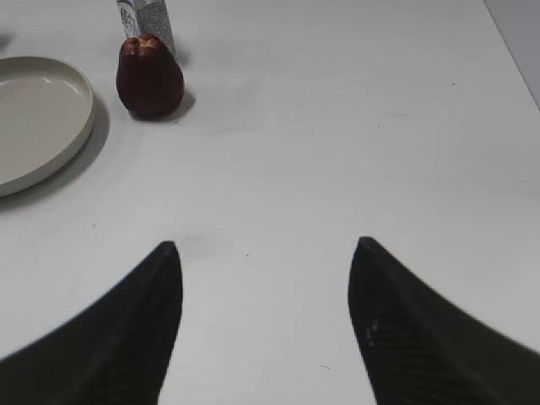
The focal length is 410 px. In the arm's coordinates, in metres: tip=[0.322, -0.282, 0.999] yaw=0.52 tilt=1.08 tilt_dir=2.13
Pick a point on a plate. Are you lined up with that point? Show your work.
Plate: at (45, 94)
Spot straight below the gripper: (285, 402)
Offset right in the picture ≈ -0.252 m
Offset up in the picture ≈ 0.313 m
Picture right, in the arm's axes = (cos(yaw), sin(yaw)) = (cos(0.52), sin(0.52)) = (0.868, 0.497)
Picture up, in the arm's axes = (-sin(yaw), cos(yaw)) = (-0.497, 0.868)
Move = offset right × picture right + offset up × picture up = -0.252 × (0.868, 0.497) + 0.313 × (-0.497, 0.868) = (-0.374, 0.146) m
Goal = tip + move = (0.322, -0.282) + (-0.374, 0.146) = (-0.052, -0.136) m
Distance to move = √((-0.374)² + 0.146²) = 0.401 m
Lined up (within 0.02 m)? 0.401 ≥ 0.02, so no
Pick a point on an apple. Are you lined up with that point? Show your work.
Apple: at (148, 75)
Spot straight below the gripper: (285, 402)
Offset right in the picture ≈ -0.120 m
Offset up in the picture ≈ 0.278 m
Picture right, in the arm's axes = (cos(yaw), sin(yaw)) = (cos(0.52), sin(0.52)) = (0.868, 0.497)
Picture up, in the arm's axes = (-sin(yaw), cos(yaw)) = (-0.497, 0.868)
Move = offset right × picture right + offset up × picture up = -0.120 × (0.868, 0.497) + 0.278 × (-0.497, 0.868) = (-0.242, 0.182) m
Goal = tip + move = (0.322, -0.282) + (-0.242, 0.182) = (0.080, -0.100) m
Distance to move = √((-0.242)² + 0.182²) = 0.303 m
Lined up (within 0.02 m)? 0.303 ≥ 0.02, so no
